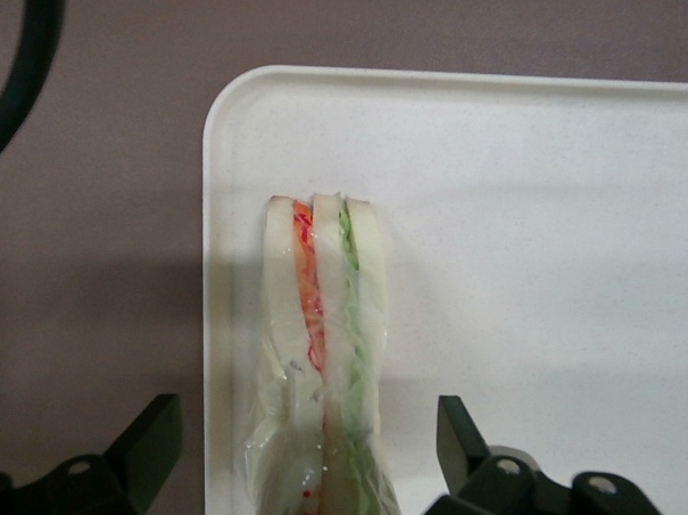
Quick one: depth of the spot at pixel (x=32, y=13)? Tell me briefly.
20.4cm from the camera.
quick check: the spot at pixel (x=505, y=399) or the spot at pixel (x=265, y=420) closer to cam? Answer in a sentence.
It looks like the spot at pixel (x=265, y=420) is nearer.
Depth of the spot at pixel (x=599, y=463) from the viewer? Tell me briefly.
Maybe 22.3cm.
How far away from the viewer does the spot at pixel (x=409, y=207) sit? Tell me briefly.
Roughly 20.8cm from the viewpoint.
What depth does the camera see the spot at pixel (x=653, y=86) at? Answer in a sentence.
That's 19.2cm.
